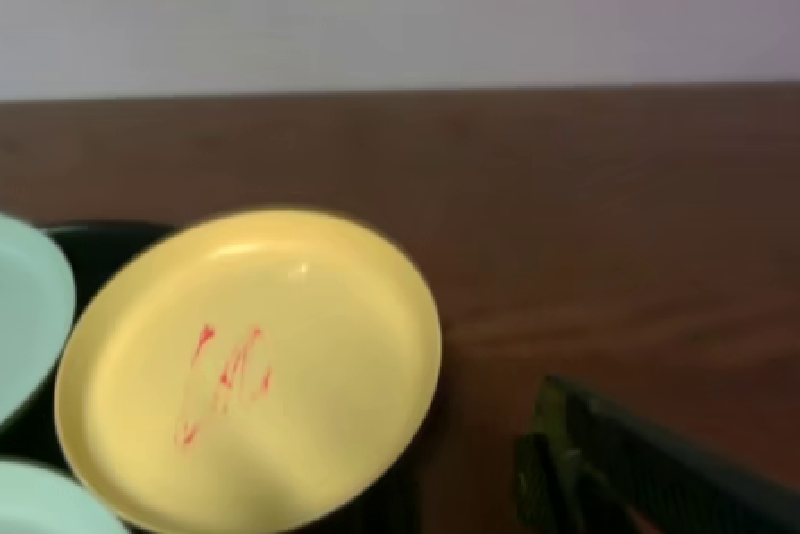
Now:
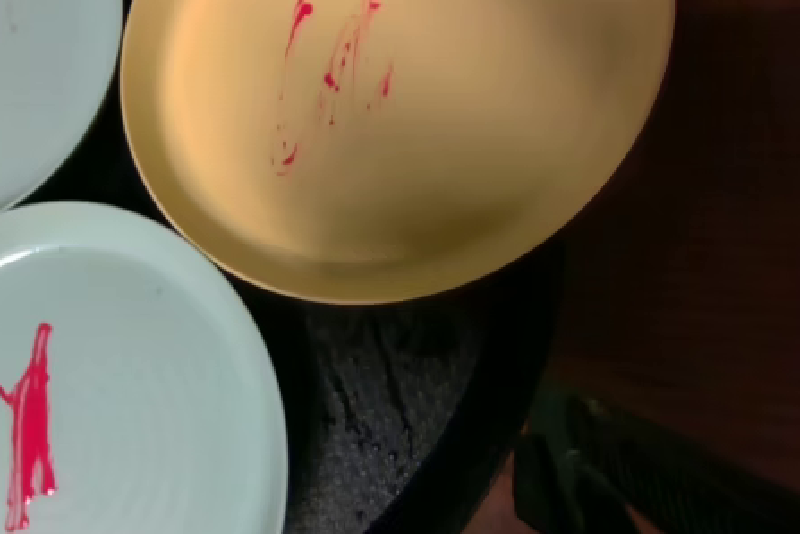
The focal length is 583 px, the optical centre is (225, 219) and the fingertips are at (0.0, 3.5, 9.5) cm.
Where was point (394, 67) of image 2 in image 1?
[272, 371]
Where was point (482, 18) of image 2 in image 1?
[330, 341]
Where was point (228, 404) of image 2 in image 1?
out of view
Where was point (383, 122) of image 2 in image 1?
[263, 410]
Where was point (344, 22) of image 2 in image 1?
[237, 342]
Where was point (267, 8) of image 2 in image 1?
[181, 332]
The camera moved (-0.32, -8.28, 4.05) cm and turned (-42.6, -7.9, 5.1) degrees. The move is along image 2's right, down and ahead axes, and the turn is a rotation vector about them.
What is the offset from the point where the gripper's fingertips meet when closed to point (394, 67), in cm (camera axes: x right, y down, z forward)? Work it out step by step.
In image 1: (272, 371)
Lens distortion: small
Corrected for the turn = (272, 371) rotated by (42.6, 7.9, -5.1) degrees = (361, -103)
Shift in y = -103 - 67 = -170 px
Pixels from centre = -103 - 219 = -322 px
Depth = (focal length * move down - pixels from centre * move ahead) / shift = (583 * (-8.28) - (-322) * 4.05) / (-170) = (-4827.24 - (-1304.1)) / (-170) = -3523.14 / (-170) = 20.7 cm
Right of the camera = (x - centre x) * depth / focal length = (394 - 225) * 20.7 / 583 = 6.0 cm
Down from the camera = (y - centre y) * depth / focal length = (67 - 219) * 20.7 / 583 = -5.4 cm
Offset = (right, down, depth) - fingertips = (6.0, -5.4, 20.7) - (0.0, 3.5, 9.5) = (6.0, -8.9, 11.2) cm
Between the fingers? no
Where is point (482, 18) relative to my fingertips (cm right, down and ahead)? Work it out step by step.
In image 1: (330, 341)
Lens distortion: small
Corrected for the turn = (330, 341) rotated by (42.6, 7.9, -5.1) degrees = (432, -151)
Shift in y = -151 - 18 = -169 px
Pixels from centre = -151 - 219 = -370 px
Depth = (focal length * move down - pixels from centre * move ahead) / shift = (583 * (-8.28) - (-370) * 4.05) / (-169) = (-4827.24 - (-1498.5)) / (-169) = -3328.74 / (-169) = 19.7 cm
Right of the camera = (x - centre x) * depth / focal length = (482 - 225) * 19.7 / 583 = 8.7 cm
Down from the camera = (y - centre y) * depth / focal length = (18 - 219) * 19.7 / 583 = -6.8 cm
Offset = (right, down, depth) - fingertips = (8.7, -6.8, 19.7) - (0.0, 3.5, 9.5) = (8.7, -10.3, 10.2) cm
Between the fingers? no
